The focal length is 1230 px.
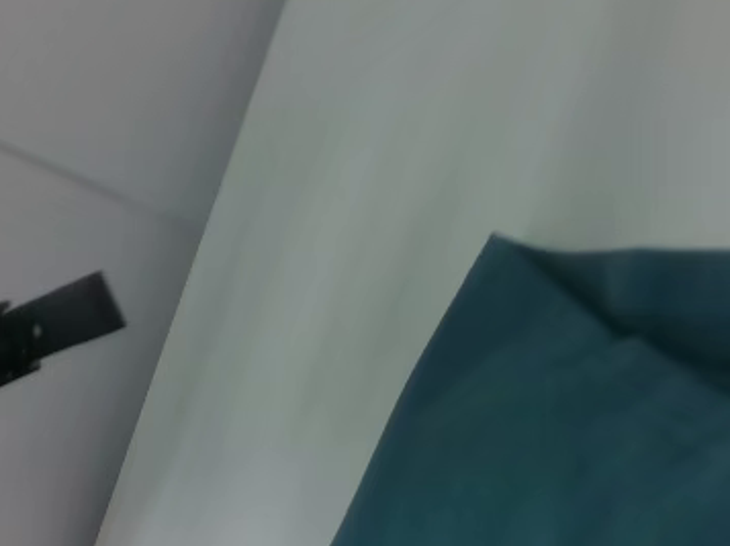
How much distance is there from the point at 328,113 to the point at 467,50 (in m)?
0.17

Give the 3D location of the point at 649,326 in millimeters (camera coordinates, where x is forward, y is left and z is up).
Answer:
(394, -90, -17)

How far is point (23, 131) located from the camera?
933 millimetres

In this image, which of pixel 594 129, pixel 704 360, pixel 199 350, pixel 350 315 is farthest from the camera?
pixel 199 350

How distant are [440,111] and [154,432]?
356 millimetres

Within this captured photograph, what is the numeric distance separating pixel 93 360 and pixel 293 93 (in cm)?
26.5

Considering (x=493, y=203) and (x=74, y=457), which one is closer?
(x=493, y=203)

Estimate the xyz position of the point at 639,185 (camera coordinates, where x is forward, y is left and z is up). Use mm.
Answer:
(439, -96, 31)

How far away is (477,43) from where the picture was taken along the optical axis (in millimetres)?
603

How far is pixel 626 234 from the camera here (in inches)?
17.09

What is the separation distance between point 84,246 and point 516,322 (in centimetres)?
57.3

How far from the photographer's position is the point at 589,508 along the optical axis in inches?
13.39

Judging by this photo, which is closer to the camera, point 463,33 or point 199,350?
point 463,33

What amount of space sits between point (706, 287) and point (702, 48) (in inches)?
3.98

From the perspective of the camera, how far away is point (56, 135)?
0.94 meters

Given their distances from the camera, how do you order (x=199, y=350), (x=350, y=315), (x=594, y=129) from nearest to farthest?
(x=594, y=129) → (x=350, y=315) → (x=199, y=350)

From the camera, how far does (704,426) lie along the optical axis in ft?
1.08

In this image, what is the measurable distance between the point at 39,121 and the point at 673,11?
0.59 meters

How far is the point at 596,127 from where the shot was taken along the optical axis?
0.48 meters

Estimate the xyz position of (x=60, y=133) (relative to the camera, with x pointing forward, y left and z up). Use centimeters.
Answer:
(94.6, 23.0, 10.4)

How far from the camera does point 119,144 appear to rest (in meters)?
0.97

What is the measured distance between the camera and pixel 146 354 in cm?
95.8

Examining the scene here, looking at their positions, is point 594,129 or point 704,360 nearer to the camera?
point 704,360
